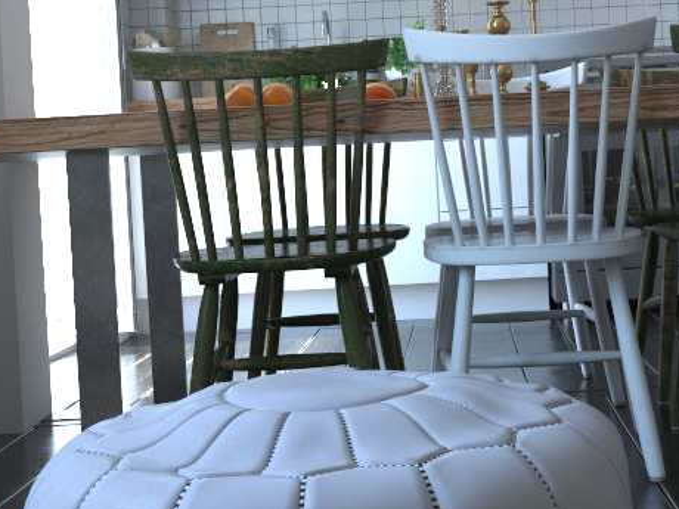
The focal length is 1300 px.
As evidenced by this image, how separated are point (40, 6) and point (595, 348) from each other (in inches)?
434

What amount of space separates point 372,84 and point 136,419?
1.81 meters

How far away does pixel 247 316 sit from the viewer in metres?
5.01

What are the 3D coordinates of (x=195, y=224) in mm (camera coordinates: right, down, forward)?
(-531, -114, 4931)

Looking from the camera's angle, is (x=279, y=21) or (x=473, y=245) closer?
(x=473, y=245)

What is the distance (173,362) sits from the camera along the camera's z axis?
126 inches

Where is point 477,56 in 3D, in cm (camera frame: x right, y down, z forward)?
(24, -34, 224)

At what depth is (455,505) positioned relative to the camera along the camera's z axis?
1056 millimetres

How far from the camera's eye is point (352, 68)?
231 cm

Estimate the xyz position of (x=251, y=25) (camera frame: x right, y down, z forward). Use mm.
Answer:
(-358, -941, 5355)

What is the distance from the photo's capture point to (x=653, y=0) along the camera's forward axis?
521 centimetres

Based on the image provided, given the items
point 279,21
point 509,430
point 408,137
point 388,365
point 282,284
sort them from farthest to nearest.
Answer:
1. point 279,21
2. point 282,284
3. point 388,365
4. point 408,137
5. point 509,430

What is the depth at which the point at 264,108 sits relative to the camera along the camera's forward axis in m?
2.39

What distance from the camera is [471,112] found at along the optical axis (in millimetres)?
2360

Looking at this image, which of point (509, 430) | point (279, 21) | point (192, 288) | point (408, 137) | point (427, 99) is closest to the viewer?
point (509, 430)

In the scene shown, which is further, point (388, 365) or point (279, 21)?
point (279, 21)

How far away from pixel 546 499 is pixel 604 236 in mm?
1374

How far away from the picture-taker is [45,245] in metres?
13.3

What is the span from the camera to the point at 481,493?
1.07 meters

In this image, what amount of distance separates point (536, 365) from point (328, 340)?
6.70 ft

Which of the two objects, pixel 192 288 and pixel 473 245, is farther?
pixel 192 288

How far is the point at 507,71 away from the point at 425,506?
1.99 metres

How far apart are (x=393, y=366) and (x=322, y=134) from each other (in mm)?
851
